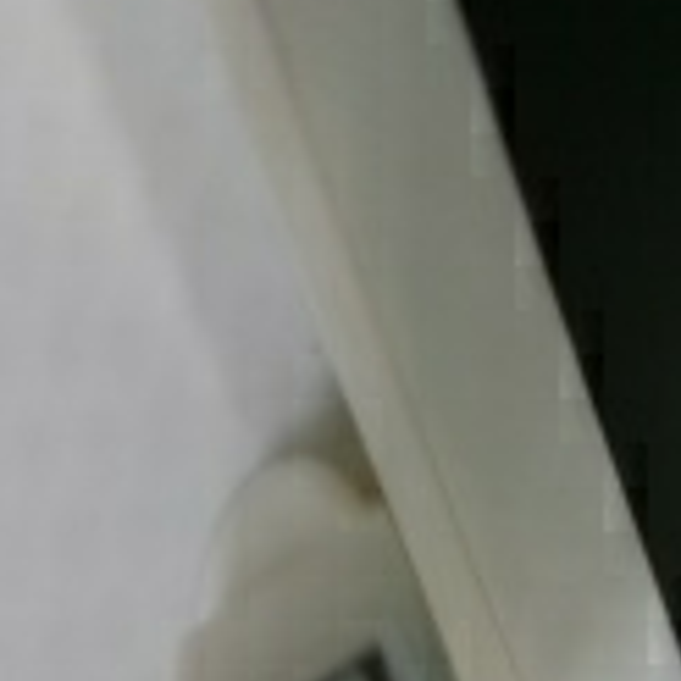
Estimate the distance between the camera and the point at column 69, row 418. Use inches. Answer in JSON. Answer: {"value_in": 5.3}
distance the point at column 451, row 589 and the point at column 69, row 418
Use inches. Answer in JSON. Answer: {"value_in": 2.4}
Can you tell how far the point at column 451, row 589 is from the camera (inches)? Answer in JSON. Answer: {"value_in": 4.8}
Are the camera and the point at column 185, row 384 separated by more than 2 inches? Answer in JSON. Answer: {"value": true}
Looking at this photo, what's the depth of the point at column 141, row 312 (inches)? Answer in JSON. Answer: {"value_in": 5.3}
Estimate how far from the lens the point at column 489, row 368 is. Use inches. Answer in JSON. Answer: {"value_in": 4.7}
Please report the distance between the lens and the point at column 346, row 351. Use inches. Answer in JSON. Answer: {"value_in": 4.6}
